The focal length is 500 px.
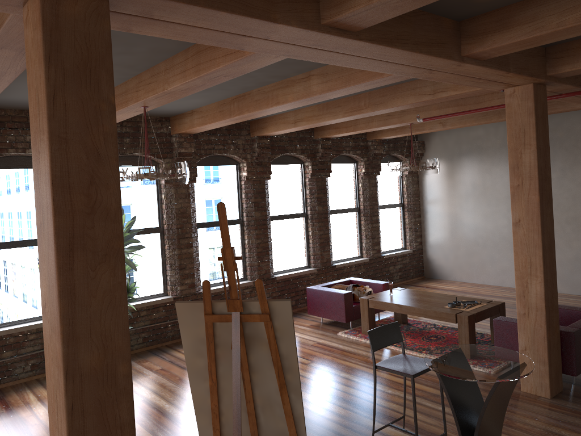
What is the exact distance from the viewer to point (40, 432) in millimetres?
4828

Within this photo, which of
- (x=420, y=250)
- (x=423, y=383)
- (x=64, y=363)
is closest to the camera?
(x=64, y=363)

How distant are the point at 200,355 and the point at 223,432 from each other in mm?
561

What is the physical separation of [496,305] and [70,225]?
5770mm

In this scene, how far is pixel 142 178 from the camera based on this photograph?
15.6 ft

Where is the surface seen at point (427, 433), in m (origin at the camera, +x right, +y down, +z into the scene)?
(1.19, 2.08, 4.38)

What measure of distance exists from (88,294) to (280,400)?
1445 millimetres

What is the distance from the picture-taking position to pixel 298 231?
9.40m

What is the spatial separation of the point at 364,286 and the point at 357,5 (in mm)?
5904

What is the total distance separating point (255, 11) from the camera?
8.55ft

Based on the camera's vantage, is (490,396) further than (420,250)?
No

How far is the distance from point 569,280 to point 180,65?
820 cm

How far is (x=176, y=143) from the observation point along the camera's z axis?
7.49 metres

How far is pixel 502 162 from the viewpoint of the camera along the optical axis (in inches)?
393

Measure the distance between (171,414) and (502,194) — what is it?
25.2 ft

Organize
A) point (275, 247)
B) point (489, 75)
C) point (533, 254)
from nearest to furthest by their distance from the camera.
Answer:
point (489, 75)
point (533, 254)
point (275, 247)

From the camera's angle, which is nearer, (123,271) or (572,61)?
(123,271)

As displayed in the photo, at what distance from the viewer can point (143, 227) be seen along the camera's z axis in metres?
7.52

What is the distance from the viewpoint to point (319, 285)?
828cm

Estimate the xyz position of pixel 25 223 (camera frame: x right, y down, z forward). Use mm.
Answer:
(-3424, 378, 6503)

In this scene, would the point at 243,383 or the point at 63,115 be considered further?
the point at 243,383

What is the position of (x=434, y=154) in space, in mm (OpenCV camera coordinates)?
(3211, -903, 11177)

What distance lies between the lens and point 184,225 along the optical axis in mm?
7725
